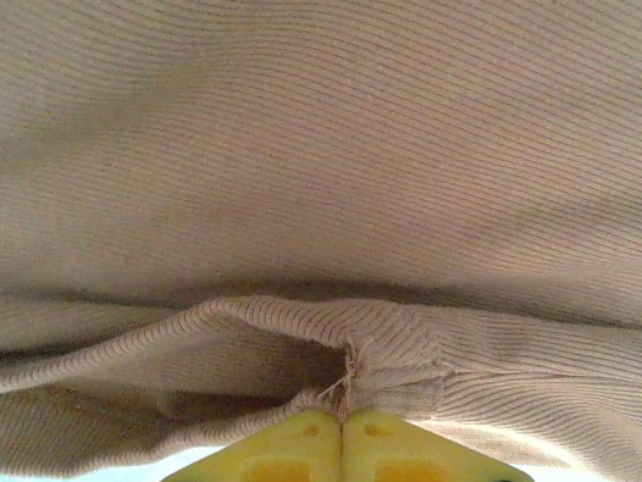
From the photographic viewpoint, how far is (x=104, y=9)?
0.273 ft

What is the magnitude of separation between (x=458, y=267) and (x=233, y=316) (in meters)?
0.05

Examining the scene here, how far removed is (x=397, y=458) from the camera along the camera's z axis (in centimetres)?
7.0

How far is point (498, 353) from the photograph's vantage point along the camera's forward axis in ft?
0.34

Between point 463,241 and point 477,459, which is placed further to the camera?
point 463,241

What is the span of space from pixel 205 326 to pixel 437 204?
0.06m

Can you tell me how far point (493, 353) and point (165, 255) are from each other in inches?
2.98

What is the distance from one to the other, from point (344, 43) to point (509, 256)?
55 mm

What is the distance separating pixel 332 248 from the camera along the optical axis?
10.6 centimetres

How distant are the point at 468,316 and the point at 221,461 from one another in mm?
64

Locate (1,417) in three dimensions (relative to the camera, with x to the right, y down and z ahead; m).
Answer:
(-0.078, 0.043, 0.118)

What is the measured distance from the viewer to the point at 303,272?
0.359 ft

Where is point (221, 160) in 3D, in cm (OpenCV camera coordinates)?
(-2.0, -1.6, 9.6)

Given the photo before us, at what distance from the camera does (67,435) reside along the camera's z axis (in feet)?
0.40

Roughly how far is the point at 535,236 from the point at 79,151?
94 mm

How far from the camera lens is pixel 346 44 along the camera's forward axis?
0.09m

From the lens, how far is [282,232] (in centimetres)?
10.4

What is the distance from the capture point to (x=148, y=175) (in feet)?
0.32

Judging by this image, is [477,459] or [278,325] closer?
[477,459]

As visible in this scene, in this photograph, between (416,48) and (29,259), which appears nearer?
(416,48)

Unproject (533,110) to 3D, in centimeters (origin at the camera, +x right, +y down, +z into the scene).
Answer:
(4.1, -2.5, 9.0)
